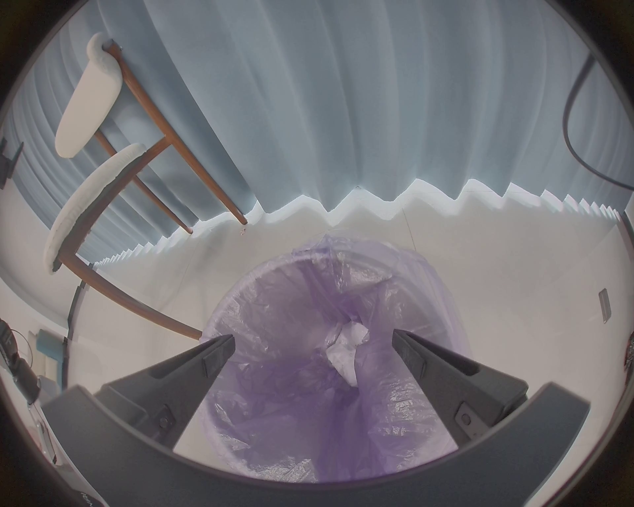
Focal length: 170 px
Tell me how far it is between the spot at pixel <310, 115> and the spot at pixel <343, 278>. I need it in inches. 12.9 in or so.
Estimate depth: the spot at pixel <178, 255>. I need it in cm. Its depth is about 65.4 cm.
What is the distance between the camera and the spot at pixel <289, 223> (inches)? Depth: 22.1 in.
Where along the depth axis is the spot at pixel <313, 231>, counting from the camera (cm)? Its depth is about 51.4 cm.
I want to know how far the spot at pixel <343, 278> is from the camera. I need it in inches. That's 6.3 in.
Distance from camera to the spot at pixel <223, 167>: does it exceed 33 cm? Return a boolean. true
